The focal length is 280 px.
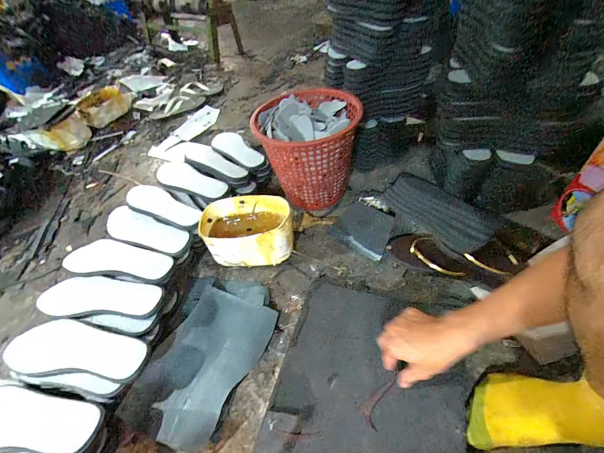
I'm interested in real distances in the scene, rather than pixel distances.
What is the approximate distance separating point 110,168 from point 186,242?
62.4 cm

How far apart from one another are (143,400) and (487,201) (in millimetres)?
839

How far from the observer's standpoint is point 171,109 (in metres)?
1.22

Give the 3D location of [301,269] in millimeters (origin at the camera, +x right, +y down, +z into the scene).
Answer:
(0, 102, 672)

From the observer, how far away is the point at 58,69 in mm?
1444

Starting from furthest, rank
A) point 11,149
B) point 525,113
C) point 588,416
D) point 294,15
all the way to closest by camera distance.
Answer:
point 294,15 → point 11,149 → point 525,113 → point 588,416

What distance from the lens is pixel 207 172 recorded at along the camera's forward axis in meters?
0.79

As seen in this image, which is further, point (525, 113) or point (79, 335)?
point (525, 113)

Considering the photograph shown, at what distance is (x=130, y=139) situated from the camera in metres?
1.17

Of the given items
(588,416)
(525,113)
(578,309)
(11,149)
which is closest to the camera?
(578,309)

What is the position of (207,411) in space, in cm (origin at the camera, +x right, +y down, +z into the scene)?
(-15.8, 31.0, 47.7)

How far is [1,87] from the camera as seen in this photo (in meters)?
1.32

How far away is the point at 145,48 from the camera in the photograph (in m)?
1.56

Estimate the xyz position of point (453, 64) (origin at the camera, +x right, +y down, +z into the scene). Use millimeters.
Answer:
(327, -350, 611)

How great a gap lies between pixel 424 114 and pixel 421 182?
242mm

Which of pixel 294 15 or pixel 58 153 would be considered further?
pixel 294 15

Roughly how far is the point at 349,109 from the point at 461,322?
1.811 ft

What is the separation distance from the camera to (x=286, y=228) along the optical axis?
0.62 metres

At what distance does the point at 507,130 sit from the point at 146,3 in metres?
2.03

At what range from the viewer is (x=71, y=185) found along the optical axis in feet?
3.30

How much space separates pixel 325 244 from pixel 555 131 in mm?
533

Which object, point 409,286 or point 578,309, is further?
point 409,286

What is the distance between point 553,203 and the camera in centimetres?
65.1
